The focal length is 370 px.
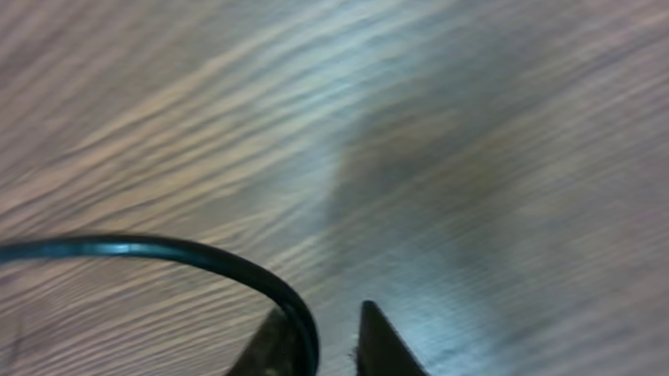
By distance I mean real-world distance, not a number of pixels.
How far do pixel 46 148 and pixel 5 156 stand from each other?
25 millimetres

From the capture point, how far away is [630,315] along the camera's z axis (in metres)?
0.155

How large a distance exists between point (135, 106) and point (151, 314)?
10.5 cm

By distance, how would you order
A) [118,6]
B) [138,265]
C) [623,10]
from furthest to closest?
[138,265] → [118,6] → [623,10]

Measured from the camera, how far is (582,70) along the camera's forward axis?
0.139 metres

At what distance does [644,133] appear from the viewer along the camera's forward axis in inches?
5.51

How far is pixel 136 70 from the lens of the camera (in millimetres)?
167

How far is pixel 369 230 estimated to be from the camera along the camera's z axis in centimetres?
16.5

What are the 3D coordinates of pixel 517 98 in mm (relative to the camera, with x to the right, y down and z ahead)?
(72, -35, 144)

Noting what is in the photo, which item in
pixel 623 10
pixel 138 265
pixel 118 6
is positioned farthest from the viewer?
pixel 138 265

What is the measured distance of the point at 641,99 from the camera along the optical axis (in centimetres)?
13.8

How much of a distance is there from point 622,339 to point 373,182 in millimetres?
125

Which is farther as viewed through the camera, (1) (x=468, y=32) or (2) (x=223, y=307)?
(2) (x=223, y=307)

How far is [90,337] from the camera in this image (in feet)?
0.665

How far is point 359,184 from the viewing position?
0.530 ft

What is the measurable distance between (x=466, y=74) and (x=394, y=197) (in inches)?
2.26

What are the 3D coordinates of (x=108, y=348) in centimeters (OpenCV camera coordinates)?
(-12.2, 8.7, 20.2)

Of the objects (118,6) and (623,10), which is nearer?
(623,10)

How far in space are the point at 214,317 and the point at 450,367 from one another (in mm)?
116

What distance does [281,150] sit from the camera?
164 mm

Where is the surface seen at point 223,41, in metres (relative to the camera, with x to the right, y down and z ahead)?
(-0.047, -0.062, 0.158)

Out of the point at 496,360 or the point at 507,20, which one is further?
the point at 496,360

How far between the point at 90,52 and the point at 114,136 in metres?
0.039
